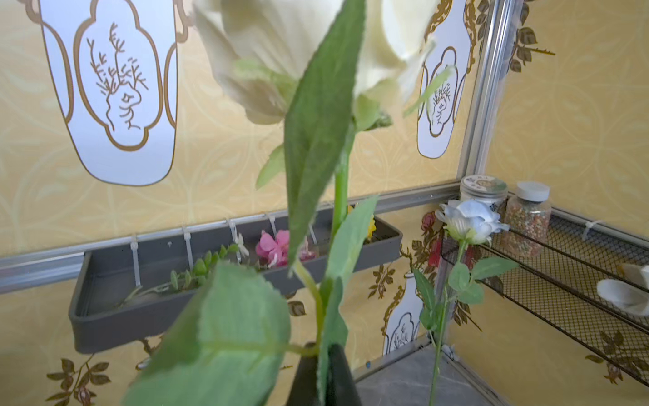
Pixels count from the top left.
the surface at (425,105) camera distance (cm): 61
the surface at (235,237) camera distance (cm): 39
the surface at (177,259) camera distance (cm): 40
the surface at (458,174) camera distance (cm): 73
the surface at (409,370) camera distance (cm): 75
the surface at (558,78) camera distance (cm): 56
